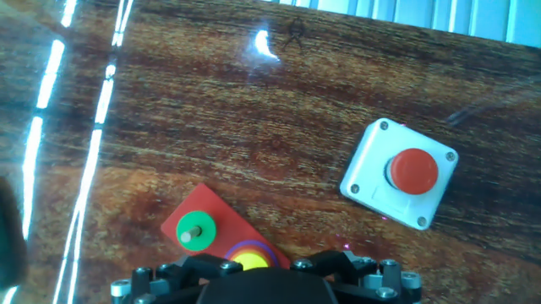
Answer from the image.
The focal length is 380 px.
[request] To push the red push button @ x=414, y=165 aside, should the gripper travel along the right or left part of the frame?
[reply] right
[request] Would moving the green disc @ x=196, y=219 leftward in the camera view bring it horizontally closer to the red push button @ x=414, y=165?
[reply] no
